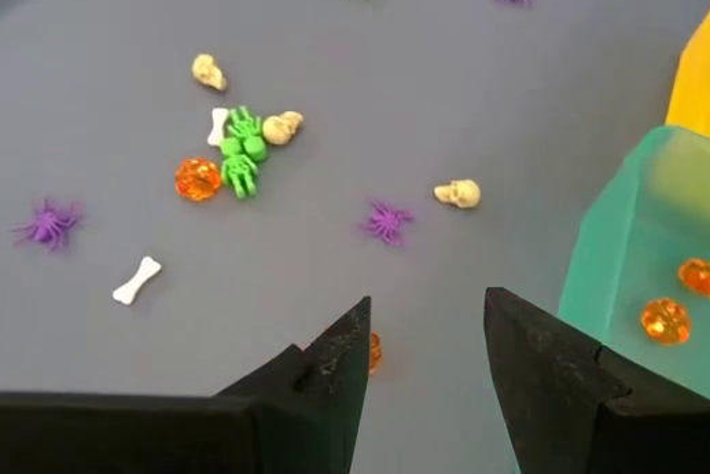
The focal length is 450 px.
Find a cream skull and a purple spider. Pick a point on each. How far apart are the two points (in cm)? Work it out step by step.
Cream skull: pixel (459, 193), depth ≈ 24.7 cm
Purple spider: pixel (47, 231), depth ≈ 22.5 cm
Difference across the image ≈ 21.5 cm
Depth difference = 24.7 - 22.5 = 2.2 cm
Straight-line distance = sqrt(difference across the image^2 + depth difference^2) = sqrt(21.5^2 + 2.2^2) = 21.6 cm
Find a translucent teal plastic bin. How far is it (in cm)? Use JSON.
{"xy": [696, 201], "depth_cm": 23.8}
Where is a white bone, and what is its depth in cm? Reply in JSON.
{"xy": [127, 293], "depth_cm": 21.5}
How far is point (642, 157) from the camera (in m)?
0.209
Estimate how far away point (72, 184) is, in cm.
23.9
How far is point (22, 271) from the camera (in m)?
0.219
